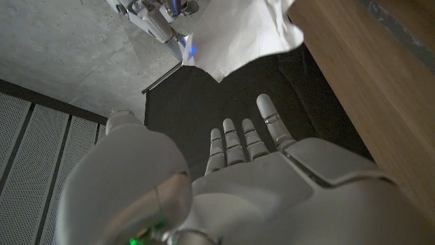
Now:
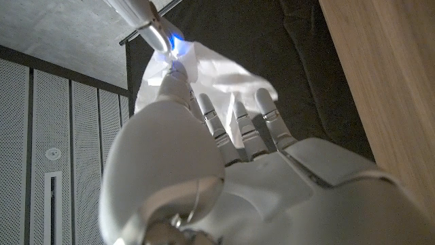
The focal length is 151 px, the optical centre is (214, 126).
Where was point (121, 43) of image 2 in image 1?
[143, 92]
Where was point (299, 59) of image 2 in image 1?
[296, 95]
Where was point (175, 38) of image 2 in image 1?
moved
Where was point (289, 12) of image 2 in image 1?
[283, 58]
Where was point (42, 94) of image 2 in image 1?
[74, 136]
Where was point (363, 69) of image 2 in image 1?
[355, 100]
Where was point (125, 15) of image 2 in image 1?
moved
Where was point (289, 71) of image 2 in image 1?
[287, 106]
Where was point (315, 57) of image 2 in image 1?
[311, 93]
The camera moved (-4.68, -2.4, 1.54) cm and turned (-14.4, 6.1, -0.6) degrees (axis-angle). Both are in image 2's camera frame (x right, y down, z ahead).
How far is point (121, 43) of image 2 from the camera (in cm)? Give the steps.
Match in image 1: (143, 92)
Lens distortion: small, but non-square pixels can throw off triangulation
Depth ≈ 93.9 cm
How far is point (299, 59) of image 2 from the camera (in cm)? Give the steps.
Match in image 1: (296, 95)
Lens distortion: small, but non-square pixels can throw off triangulation
Depth ≈ 48.1 cm
